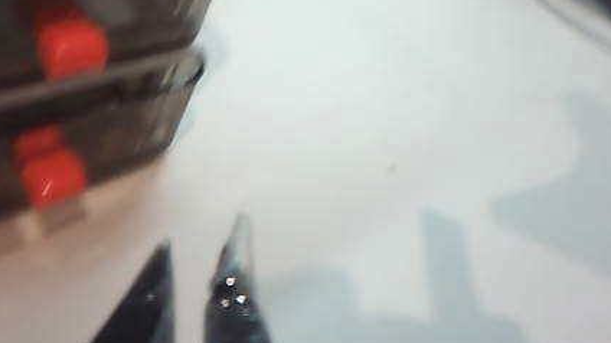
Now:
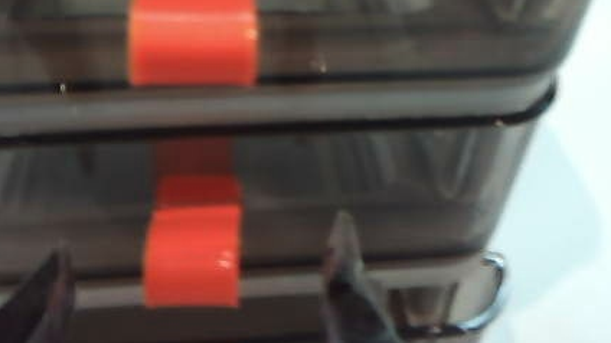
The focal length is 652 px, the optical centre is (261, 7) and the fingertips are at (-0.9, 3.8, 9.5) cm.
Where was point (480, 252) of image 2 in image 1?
[190, 44]
